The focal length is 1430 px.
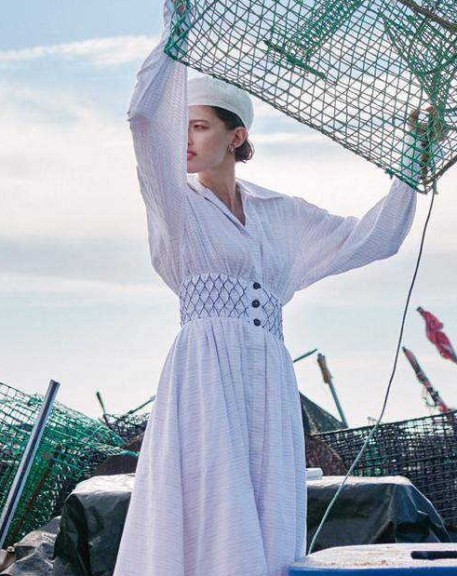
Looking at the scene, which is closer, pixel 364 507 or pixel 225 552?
pixel 225 552

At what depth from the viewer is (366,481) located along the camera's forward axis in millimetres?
6039

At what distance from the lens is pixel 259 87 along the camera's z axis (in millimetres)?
3935

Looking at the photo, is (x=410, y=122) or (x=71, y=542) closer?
(x=410, y=122)

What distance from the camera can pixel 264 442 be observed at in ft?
13.3

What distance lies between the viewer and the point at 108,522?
19.6 ft

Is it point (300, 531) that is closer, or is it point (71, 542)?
point (300, 531)

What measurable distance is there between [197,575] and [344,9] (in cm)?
160

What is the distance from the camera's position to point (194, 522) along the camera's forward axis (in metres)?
3.96

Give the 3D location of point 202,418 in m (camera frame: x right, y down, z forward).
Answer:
(-0.07, 0.36, 3.98)

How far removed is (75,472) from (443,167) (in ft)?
13.3

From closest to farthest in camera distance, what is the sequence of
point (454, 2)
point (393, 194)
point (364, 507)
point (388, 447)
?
point (454, 2) → point (393, 194) → point (364, 507) → point (388, 447)

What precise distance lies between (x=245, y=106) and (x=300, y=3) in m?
0.61

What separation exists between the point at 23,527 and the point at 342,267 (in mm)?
3565

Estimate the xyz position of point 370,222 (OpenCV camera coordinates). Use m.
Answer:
(0.45, -0.20, 4.45)

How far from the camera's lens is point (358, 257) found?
449 centimetres

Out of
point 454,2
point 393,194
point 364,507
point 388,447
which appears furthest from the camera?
point 388,447

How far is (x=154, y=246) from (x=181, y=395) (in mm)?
457

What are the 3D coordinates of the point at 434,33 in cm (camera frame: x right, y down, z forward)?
(56, -69, 385)

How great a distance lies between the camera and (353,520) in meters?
6.01

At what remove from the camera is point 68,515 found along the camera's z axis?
6.10 metres

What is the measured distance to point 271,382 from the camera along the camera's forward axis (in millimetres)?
4085

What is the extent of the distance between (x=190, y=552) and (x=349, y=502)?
215 cm
